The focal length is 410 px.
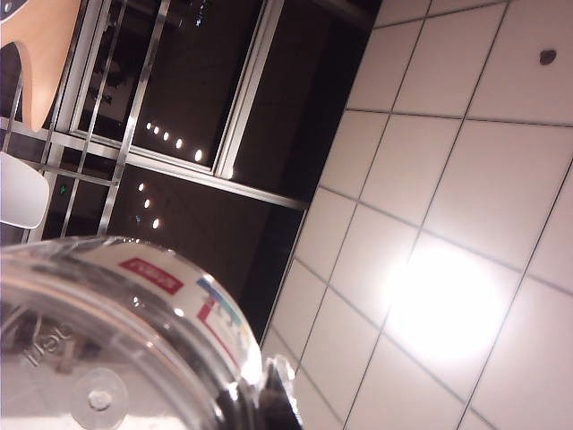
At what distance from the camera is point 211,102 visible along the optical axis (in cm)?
288.6

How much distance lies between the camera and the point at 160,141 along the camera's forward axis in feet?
9.203

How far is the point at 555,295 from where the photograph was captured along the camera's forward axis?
1.398 metres

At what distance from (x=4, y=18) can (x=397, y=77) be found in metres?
2.261

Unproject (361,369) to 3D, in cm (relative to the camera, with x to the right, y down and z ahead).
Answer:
(36.3, 81.4, 213.6)

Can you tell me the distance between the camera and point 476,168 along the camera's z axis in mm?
1809

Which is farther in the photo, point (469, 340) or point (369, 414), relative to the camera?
point (369, 414)

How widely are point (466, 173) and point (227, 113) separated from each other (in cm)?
175.2

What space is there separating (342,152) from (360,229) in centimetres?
62.9

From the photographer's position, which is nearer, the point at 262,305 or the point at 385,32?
the point at 385,32

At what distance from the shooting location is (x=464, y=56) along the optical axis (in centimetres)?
202.0

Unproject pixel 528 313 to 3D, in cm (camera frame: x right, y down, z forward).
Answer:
(84.6, 35.8, 146.1)

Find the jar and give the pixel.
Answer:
(107, 348)

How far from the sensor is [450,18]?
2162 millimetres

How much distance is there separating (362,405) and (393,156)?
52.73 inches

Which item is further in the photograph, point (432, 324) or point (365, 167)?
point (365, 167)

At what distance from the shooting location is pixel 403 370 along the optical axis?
1.890 metres

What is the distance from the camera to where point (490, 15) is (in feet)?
6.344
